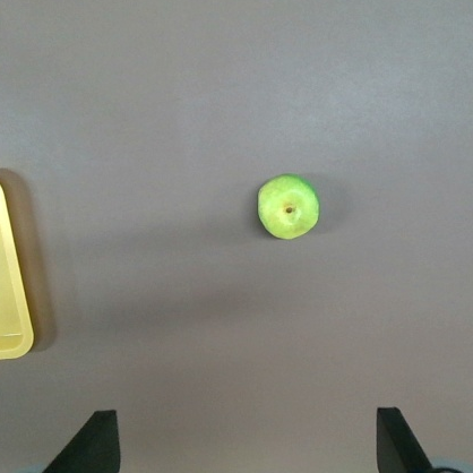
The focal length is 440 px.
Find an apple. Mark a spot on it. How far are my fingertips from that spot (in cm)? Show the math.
Where the fingertips would meet: pixel (247, 417), depth ≈ 16.4 cm
Apple: pixel (287, 196), depth ≈ 51.4 cm
Ahead = object depth - fingertip depth = 51.4 - 16.4 = 35.0 cm
Right of the fingertips ≈ 2.4 cm
Down from the fingertips ≈ -13.1 cm
Straight-line distance = sqrt(ahead^2 + right^2 + down^2) = sqrt(35.0^2 + 2.4^2 + (-13.1)^2) = 37.4 cm
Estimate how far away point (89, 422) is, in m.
0.145
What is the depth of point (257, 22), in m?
0.534
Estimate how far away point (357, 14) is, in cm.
52.9
